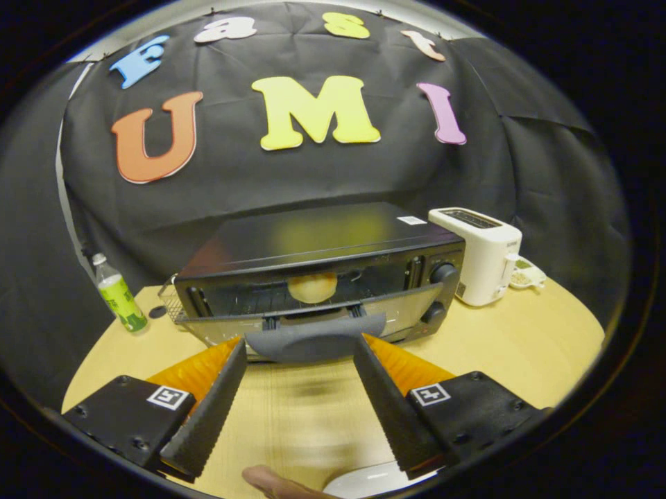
* **distance to pixel (262, 288) minus distance to the oven located at (321, 277):** 19 cm.
* **measured distance the oven located at (321, 277) to pixel (147, 324):** 42 cm.
* **which nearer pixel (147, 324) or pixel (300, 168):** Pixel (147, 324).
* **pixel (384, 249) → pixel (368, 346) length:** 12 cm.
* **pixel (184, 181) range from camera:** 48 cm.
* **more distant of pixel (191, 300) / pixel (368, 346):** Pixel (191, 300).
